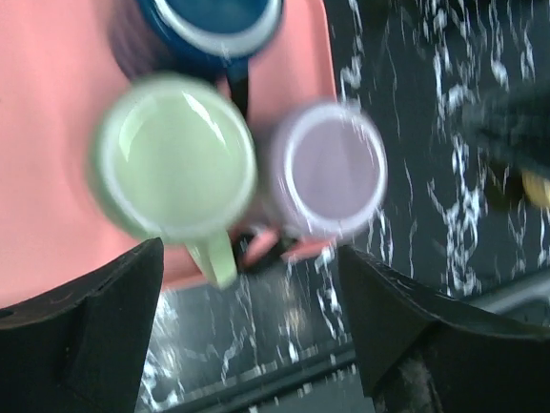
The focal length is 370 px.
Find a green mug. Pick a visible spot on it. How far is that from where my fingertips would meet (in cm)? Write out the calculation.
Where the fingertips would meet: at (252, 253), depth ≈ 14.9 cm
Green mug: at (173, 170), depth ≈ 17.0 cm
Ahead = object depth - fingertip depth = 17.0 - 14.9 = 2.1 cm
Right of the fingertips ≈ -3.6 cm
Down from the fingertips ≈ -3.5 cm
Total distance = √(ahead² + right² + down²) = √(2.1² + (-3.6)² + (-3.5)²) = 5.4 cm
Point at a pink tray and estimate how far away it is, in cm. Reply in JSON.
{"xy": [36, 72], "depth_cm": 22.1}
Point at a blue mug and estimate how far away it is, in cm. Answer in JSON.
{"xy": [193, 24], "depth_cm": 17.6}
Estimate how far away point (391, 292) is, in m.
0.094
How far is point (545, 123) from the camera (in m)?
0.136
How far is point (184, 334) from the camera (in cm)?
26.6
